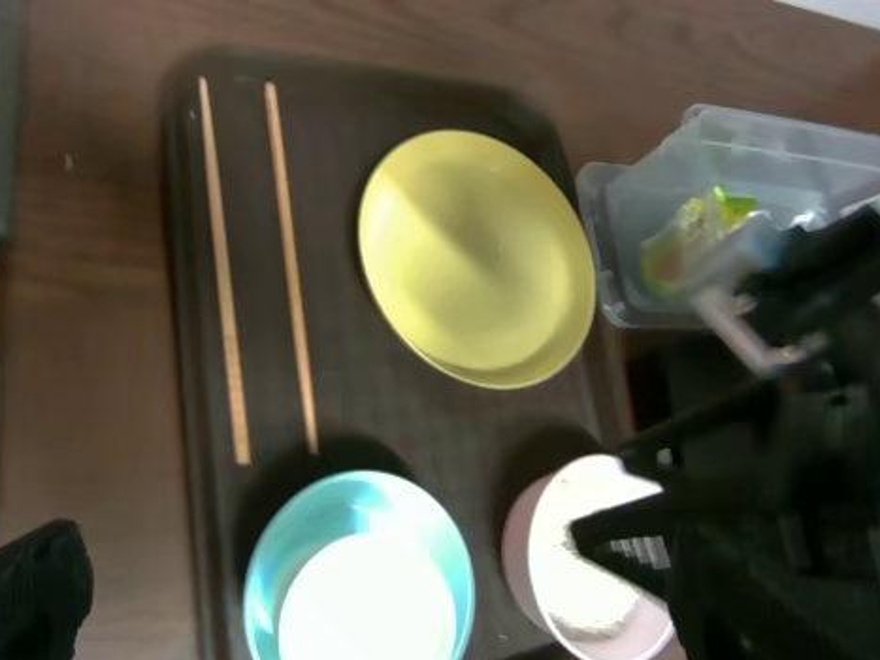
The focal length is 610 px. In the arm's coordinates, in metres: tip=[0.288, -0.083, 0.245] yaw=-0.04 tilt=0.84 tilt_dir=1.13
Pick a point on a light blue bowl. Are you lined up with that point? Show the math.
Light blue bowl: at (355, 502)
Where the gripper would land if lowered vertically: (175, 538)
Offset right in the picture ~ 0.081 m
Offset up in the picture ~ 0.019 m
Picture right, in the arm's axes = (cos(yaw), sin(yaw)) = (cos(-0.04), sin(-0.04)) = (0.999, -0.040)
Picture up, in the arm's axes = (-sin(yaw), cos(yaw)) = (0.040, 0.999)
Move = offset right * picture right + offset up * picture up = 0.081 * (0.999, -0.040) + 0.019 * (0.040, 0.999) = (0.082, 0.016) m
Target = tip + move = (0.288, -0.083) + (0.082, 0.016) = (0.370, -0.067) m
Distance to move = sqrt(0.082**2 + 0.016**2) = 0.084 m
Lined up (within 0.02 m)? 0.084 >= 0.02, so no
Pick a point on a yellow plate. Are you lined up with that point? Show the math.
Yellow plate: at (475, 255)
Where the gripper would land if lowered vertically: (175, 538)
Offset right in the picture ~ 0.185 m
Offset up in the picture ~ 0.193 m
Picture right, in the arm's axes = (cos(yaw), sin(yaw)) = (cos(-0.04), sin(-0.04)) = (0.999, -0.040)
Picture up, in the arm's axes = (-sin(yaw), cos(yaw)) = (0.040, 0.999)
Move = offset right * picture right + offset up * picture up = 0.185 * (0.999, -0.040) + 0.193 * (0.040, 0.999) = (0.193, 0.185) m
Target = tip + move = (0.288, -0.083) + (0.193, 0.185) = (0.481, 0.102) m
Distance to move = sqrt(0.193**2 + 0.185**2) = 0.267 m
Lined up (within 0.02 m)? 0.267 >= 0.02, so no
